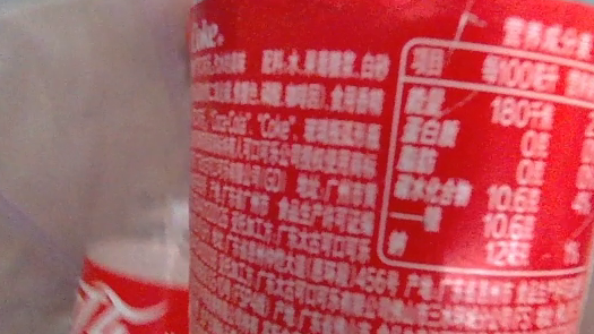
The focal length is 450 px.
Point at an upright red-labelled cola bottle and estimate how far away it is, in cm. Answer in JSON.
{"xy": [406, 219], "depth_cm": 4.6}
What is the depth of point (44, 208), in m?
0.166
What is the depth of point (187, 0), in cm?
14.2
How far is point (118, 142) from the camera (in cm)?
17.0
